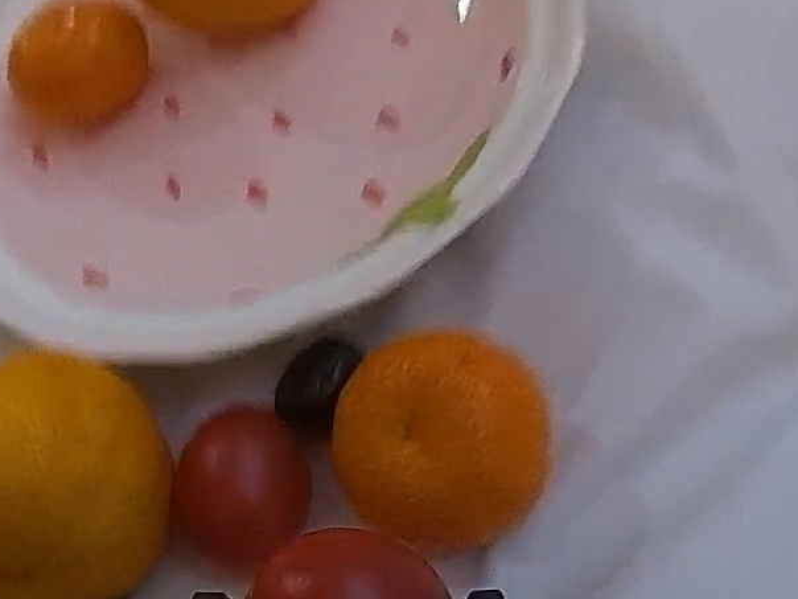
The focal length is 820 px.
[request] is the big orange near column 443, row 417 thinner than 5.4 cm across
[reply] yep
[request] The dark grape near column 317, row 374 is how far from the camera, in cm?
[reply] 18.3
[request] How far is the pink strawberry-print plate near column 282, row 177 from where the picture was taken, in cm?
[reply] 21.7
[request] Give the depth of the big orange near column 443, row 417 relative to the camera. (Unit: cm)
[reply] 15.3
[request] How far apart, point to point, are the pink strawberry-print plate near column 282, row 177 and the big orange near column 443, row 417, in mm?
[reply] 98
